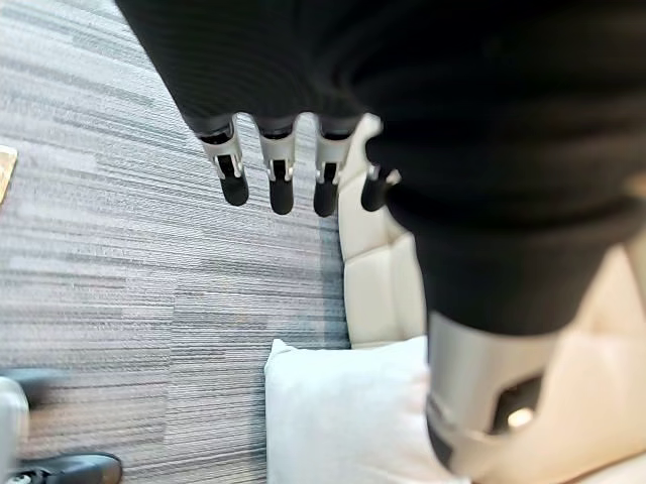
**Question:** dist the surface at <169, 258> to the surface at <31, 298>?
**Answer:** approximately 21.2 centimetres

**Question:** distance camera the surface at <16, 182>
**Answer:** approximately 54.1 centimetres

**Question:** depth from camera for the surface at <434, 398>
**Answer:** approximately 7.6 centimetres

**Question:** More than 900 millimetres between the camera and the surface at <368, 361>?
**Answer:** nope

